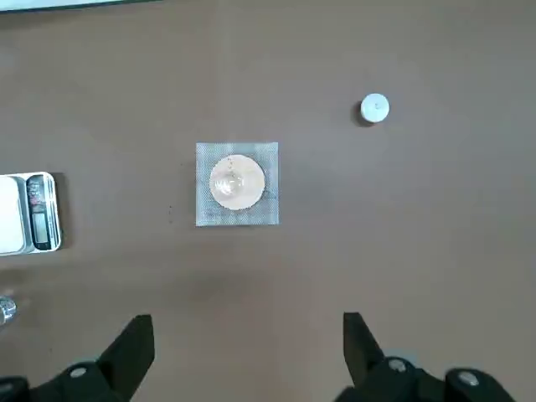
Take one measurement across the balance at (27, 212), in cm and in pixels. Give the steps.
True size ≈ 14.8 cm
Edges: (24, 173), (31, 253)
Size in the image = √((31 − 24)² + (253 − 173)²) = 80 px
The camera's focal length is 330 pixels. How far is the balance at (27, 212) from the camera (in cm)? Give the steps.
Depth = focal length × true size / size in the image = 330 × 14.8 / 80 = 61.0 cm
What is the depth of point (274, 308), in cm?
62.5
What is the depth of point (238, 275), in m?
0.623
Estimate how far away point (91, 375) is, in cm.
9.5
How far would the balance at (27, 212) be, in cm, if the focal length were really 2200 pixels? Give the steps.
Depth = focal length × true size / size in the image = 2200 × 14.8 / 80 = 407.0 cm
